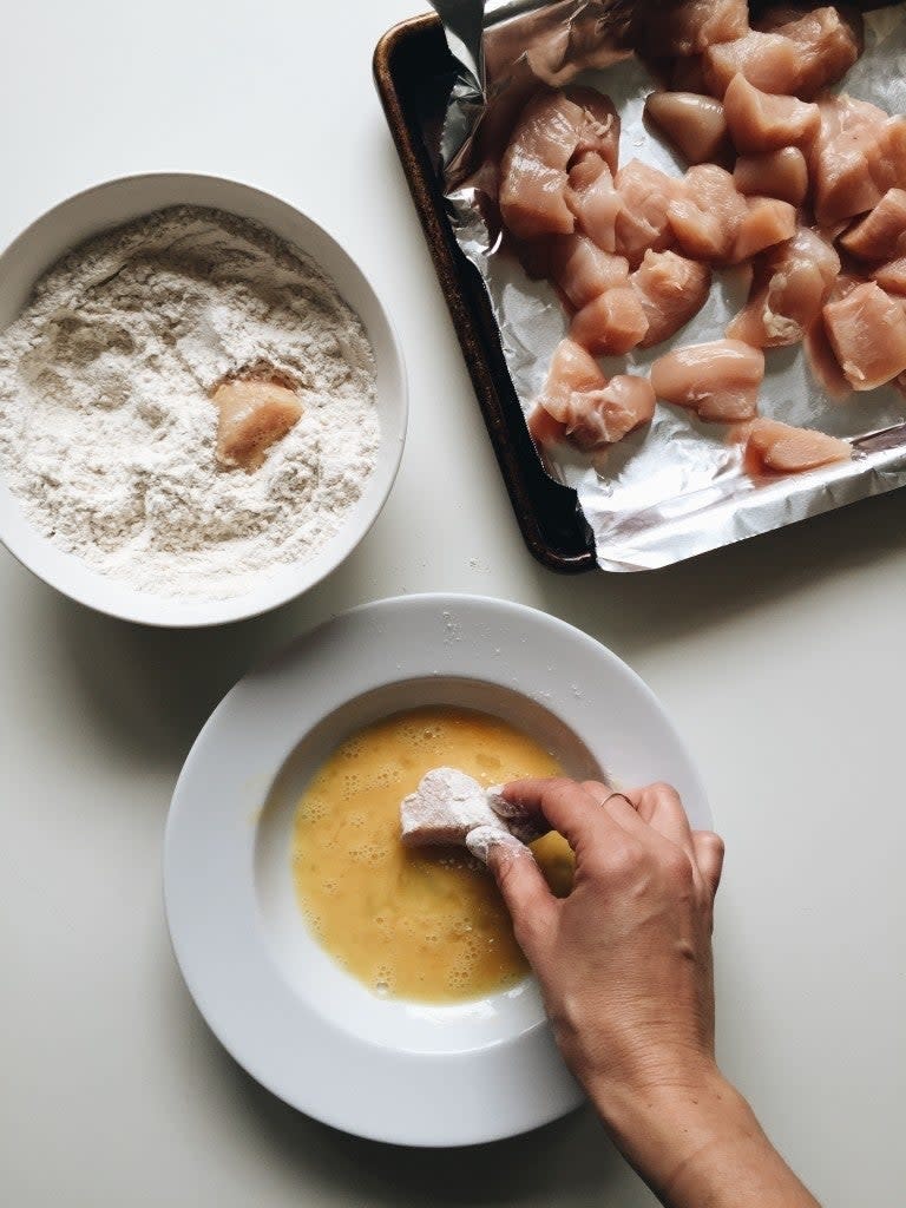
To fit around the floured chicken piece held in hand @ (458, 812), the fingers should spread 1.1 in.
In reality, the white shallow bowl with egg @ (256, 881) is 8.7 in wide.
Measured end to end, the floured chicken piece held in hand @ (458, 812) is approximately 2.4 in.
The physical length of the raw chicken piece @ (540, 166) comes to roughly 2.5 in.
